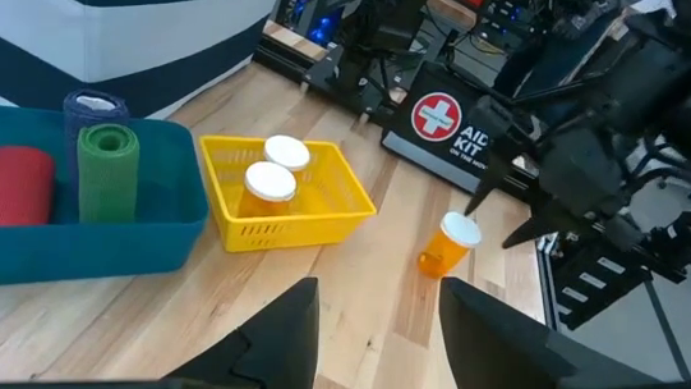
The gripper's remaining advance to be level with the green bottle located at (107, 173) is 0.17 metres.
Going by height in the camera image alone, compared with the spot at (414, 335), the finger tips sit higher.
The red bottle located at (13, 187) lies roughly 0.32 metres from the fingertips.
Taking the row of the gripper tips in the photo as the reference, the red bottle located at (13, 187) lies above it.
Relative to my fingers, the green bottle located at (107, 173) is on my left.
